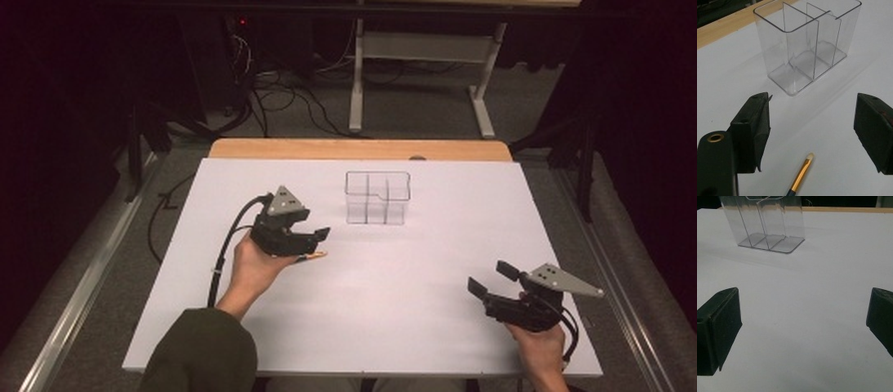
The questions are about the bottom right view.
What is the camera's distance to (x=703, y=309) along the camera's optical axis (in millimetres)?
72

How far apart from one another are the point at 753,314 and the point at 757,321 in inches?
0.52

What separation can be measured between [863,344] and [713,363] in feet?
0.427

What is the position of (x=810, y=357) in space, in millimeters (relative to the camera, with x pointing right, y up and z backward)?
(14, -55, -156)

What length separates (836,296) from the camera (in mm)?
207

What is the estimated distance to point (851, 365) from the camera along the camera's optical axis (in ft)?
0.480

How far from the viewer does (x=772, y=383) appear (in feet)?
0.471

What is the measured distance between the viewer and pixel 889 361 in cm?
14.4

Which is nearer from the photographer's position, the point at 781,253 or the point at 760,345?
the point at 760,345

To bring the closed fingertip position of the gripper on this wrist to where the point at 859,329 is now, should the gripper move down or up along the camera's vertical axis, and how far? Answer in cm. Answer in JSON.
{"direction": "down", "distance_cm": 2.7}

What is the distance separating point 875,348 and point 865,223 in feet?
0.878

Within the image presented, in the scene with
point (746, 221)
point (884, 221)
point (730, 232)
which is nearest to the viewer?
point (746, 221)

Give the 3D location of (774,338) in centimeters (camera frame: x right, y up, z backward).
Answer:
(-2.1, -4.4, -17.6)

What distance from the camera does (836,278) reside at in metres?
0.231

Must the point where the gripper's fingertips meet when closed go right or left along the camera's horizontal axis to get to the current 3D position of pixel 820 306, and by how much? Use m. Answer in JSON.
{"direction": "right", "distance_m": 0.023}

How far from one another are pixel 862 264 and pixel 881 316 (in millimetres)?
169

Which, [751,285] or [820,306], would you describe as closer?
[820,306]

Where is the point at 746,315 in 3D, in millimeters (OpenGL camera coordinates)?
(-56, -25, -204)

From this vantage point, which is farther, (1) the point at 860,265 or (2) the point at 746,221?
(2) the point at 746,221

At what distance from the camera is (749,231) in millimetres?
303

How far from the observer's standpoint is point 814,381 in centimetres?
14.1

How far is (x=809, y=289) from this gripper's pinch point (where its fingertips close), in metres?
0.111

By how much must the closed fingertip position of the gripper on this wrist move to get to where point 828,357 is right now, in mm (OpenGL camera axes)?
(23, -48, -41)

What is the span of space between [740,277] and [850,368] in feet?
0.637

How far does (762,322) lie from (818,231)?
227 mm

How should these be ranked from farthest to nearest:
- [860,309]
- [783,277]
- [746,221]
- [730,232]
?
[730,232], [746,221], [783,277], [860,309]

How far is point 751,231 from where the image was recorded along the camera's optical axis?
0.301m
